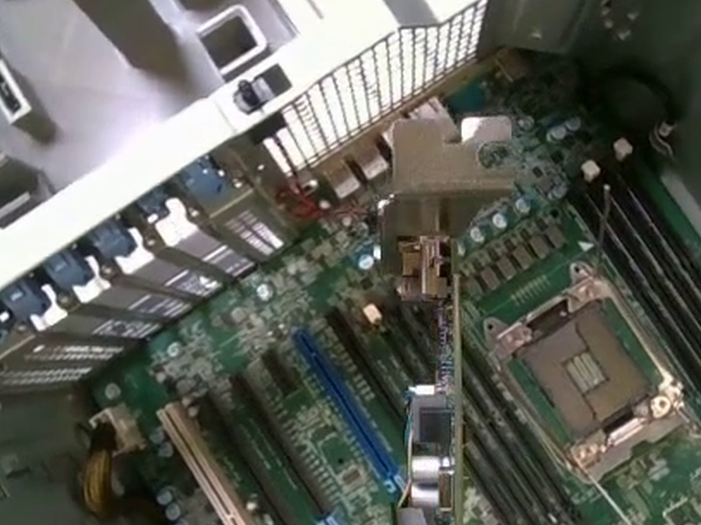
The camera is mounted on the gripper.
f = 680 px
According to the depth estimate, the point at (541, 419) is 0.348 metres from the camera.
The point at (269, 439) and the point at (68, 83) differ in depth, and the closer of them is the point at (269, 439).
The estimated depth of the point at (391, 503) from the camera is 0.351 metres.
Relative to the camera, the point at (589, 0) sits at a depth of 0.278 metres.
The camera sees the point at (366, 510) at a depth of 0.350 metres.
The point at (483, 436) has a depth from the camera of 0.349 metres.
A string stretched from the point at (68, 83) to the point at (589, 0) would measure 0.300 metres.
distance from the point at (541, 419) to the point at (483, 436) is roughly 0.032 metres
